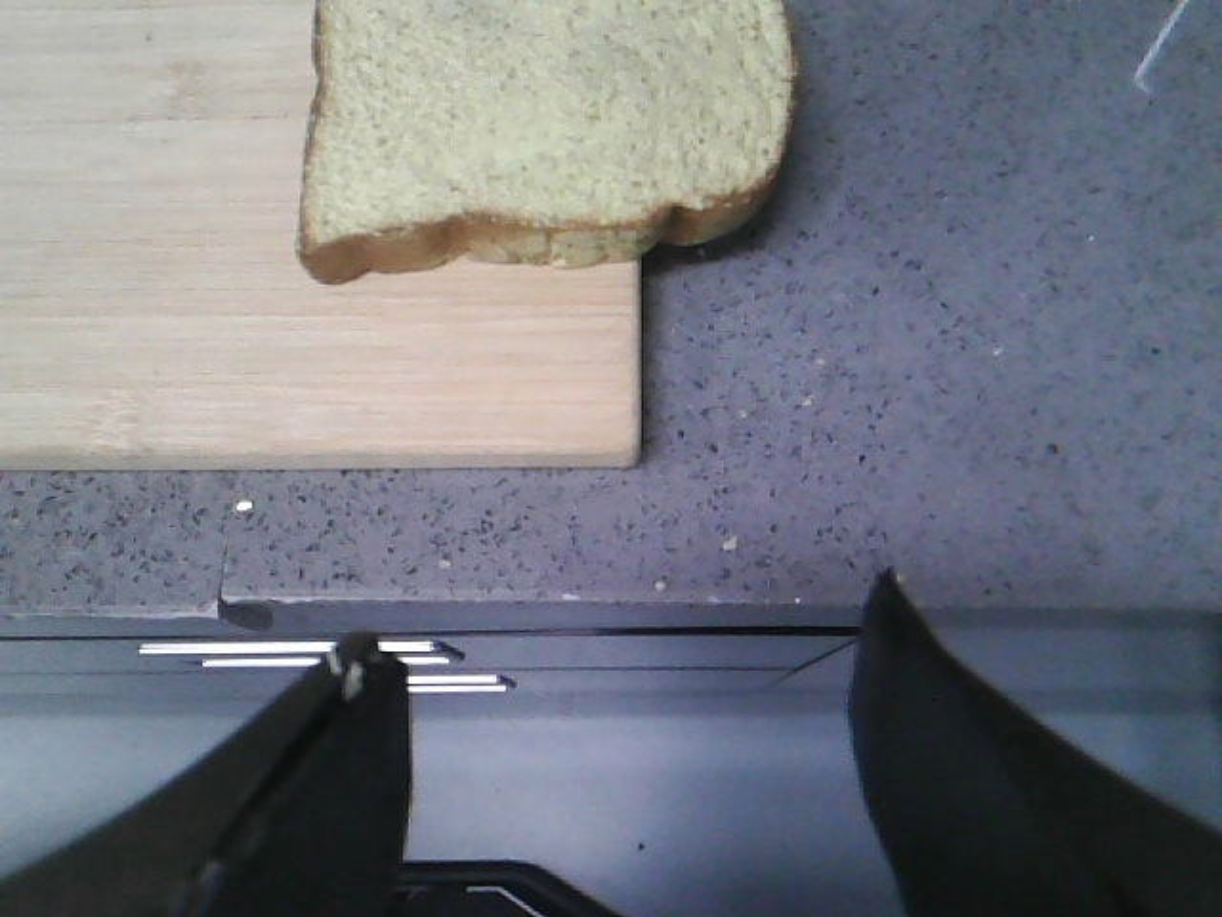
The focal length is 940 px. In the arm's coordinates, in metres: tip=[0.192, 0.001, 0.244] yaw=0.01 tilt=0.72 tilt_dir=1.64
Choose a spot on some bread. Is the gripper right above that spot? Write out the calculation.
Bread: at (541, 132)
Where the gripper would land: (677, 777)
Gap right in the image: about -0.025 m
Gap up in the image: about 0.162 m
Image right, in the arm's axes = (cos(yaw), sin(yaw)) = (cos(0.01), sin(0.01)) = (1.000, 0.010)
Image up, in the arm's axes = (-sin(yaw), cos(yaw)) = (-0.010, 1.000)
Move = gap right * image right + gap up * image up = -0.025 * (1.000, 0.010) + 0.162 * (-0.010, 1.000) = (-0.027, 0.162) m
Target = tip + move = (0.192, 0.001) + (-0.027, 0.162) = (0.165, 0.163) m
Distance to move = sqrt((-0.027)^2 + 0.162^2) = 0.164 m
Lined up (within 0.02 m)? 0.164 >= 0.02, so no
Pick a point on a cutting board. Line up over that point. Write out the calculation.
Cutting board: at (172, 339)
Where the gripper would land: (677, 777)
Gap right in the image: about -0.132 m
Gap up in the image: about 0.110 m
Image right, in the arm's axes = (cos(yaw), sin(yaw)) = (cos(0.01), sin(0.01)) = (1.000, 0.010)
Image up, in the arm's axes = (-sin(yaw), cos(yaw)) = (-0.010, 1.000)
Move = gap right * image right + gap up * image up = -0.132 * (1.000, 0.010) + 0.110 * (-0.010, 1.000) = (-0.133, 0.109) m
Target = tip + move = (0.192, 0.001) + (-0.133, 0.109) = (0.059, 0.110) m
Distance to move = sqrt((-0.133)^2 + 0.109^2) = 0.172 m
Lined up already (within 0.02 m)? 0.172 >= 0.02, so no
